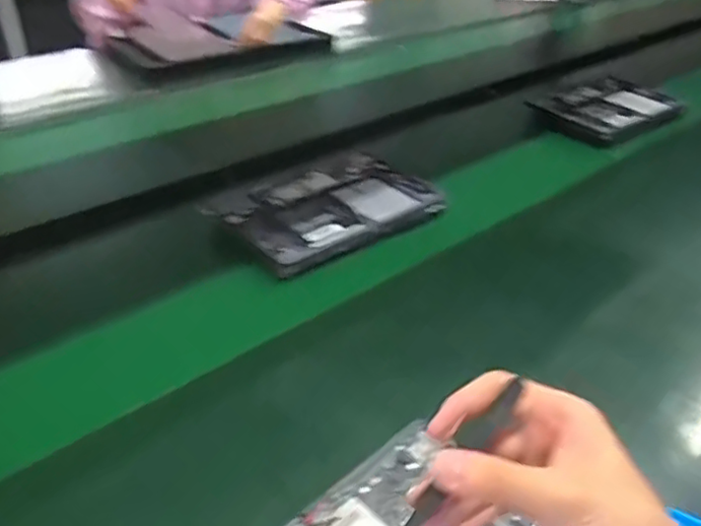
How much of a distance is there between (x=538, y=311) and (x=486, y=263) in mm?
79

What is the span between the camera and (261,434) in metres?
0.528

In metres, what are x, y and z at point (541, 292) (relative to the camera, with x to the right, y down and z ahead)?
(0.213, 0.033, 0.707)

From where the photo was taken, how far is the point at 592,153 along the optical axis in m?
1.020

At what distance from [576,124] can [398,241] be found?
475 mm

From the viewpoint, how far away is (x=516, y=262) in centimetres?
73.5

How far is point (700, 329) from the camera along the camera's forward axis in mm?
660

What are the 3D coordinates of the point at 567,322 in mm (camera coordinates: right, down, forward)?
(233, 64, 681)

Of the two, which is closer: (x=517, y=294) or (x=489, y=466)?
(x=489, y=466)

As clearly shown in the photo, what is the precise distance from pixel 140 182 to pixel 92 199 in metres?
0.087

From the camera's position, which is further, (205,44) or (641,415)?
(205,44)

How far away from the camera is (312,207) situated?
781mm

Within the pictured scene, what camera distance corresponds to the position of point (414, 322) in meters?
0.639

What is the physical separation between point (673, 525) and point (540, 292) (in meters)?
0.431

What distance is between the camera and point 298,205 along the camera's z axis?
30.80 inches

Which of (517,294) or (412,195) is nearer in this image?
(517,294)

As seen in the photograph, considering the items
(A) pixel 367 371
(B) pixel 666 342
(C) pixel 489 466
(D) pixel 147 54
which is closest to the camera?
(C) pixel 489 466

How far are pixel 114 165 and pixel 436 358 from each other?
2.568 feet

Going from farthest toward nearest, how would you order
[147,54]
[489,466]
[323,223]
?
[147,54] > [323,223] > [489,466]

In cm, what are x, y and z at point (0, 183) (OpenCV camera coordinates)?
(-58.3, -13.3, 109.4)

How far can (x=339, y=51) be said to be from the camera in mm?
1425

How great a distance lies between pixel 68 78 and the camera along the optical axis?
146.3 cm

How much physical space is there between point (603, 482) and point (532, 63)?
154.0 cm
